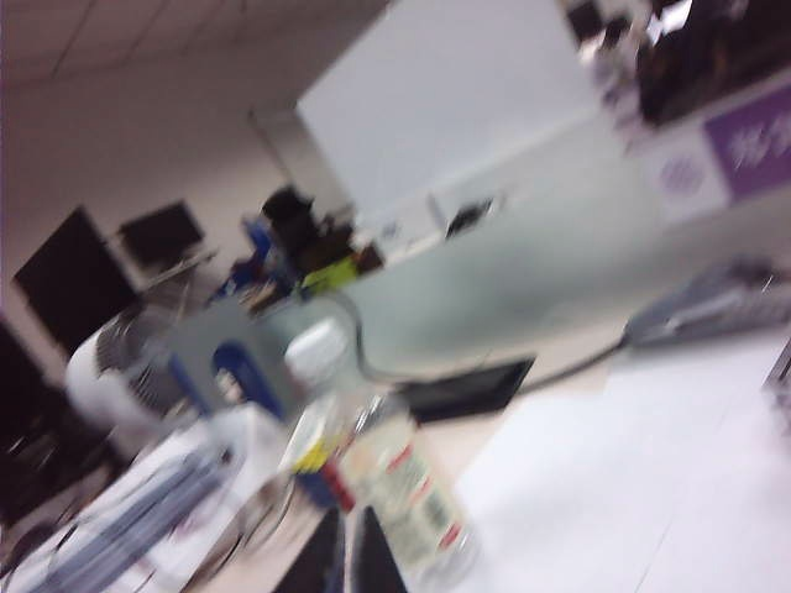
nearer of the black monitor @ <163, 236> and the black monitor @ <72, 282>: The black monitor @ <72, 282>.
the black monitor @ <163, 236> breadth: 38.4 cm.
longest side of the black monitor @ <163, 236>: 53.9 cm.
